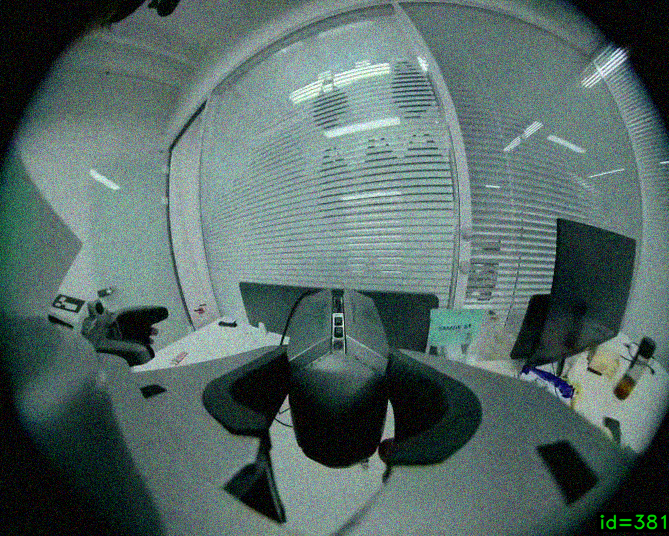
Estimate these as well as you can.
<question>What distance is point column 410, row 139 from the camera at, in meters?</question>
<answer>0.354 m</answer>
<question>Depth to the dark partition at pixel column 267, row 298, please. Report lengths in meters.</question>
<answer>0.622 m</answer>
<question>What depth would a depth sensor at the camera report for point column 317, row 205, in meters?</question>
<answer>0.505 m</answer>
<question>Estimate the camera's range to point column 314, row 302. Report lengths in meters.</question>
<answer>0.118 m</answer>
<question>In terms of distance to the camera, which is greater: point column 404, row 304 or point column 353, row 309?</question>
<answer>point column 404, row 304</answer>
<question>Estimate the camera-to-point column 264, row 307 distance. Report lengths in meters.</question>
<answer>0.642 m</answer>
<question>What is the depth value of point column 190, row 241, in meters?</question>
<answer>1.195 m</answer>
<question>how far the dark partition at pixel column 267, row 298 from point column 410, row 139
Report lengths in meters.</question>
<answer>0.753 m</answer>
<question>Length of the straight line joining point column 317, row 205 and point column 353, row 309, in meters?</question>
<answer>0.468 m</answer>
